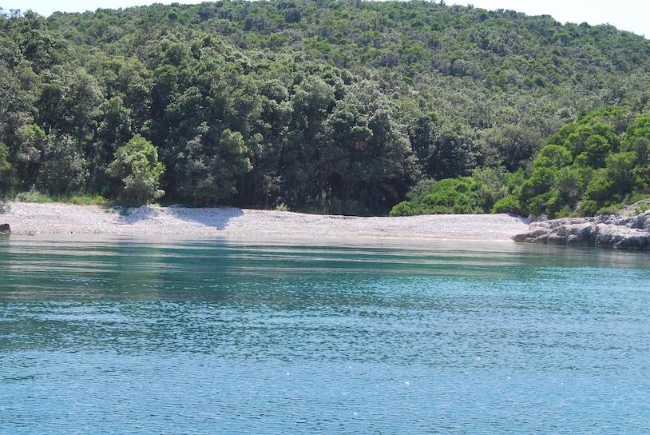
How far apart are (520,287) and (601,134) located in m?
44.7

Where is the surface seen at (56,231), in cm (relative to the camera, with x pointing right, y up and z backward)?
(-2010, -105, -5986)

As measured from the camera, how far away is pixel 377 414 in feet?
49.1

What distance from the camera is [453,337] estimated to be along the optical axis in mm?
22646

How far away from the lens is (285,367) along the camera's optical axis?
18.3 m

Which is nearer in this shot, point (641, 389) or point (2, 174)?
point (641, 389)

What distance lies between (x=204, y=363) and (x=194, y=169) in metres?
51.1

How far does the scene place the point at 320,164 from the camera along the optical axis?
258ft

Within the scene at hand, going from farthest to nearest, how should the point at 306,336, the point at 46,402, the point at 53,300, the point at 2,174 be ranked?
1. the point at 2,174
2. the point at 53,300
3. the point at 306,336
4. the point at 46,402

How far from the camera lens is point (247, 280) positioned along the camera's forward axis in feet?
111

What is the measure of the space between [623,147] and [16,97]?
50.6m

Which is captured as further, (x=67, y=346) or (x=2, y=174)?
(x=2, y=174)

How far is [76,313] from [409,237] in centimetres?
4794

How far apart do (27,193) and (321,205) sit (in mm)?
27601

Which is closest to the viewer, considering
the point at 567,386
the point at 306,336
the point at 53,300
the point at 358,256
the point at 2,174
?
the point at 567,386

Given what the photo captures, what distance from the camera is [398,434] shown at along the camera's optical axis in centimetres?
1391

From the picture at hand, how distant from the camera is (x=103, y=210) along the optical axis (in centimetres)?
6485

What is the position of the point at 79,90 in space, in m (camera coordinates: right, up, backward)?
(-21.05, 10.85, -68.56)

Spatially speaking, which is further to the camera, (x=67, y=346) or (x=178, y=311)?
(x=178, y=311)

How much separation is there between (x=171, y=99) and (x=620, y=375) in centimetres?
5958

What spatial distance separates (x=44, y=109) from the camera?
6860 cm

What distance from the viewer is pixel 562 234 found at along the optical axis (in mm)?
66324

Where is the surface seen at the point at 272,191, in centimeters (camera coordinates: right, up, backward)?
(-508, 252, -7830)
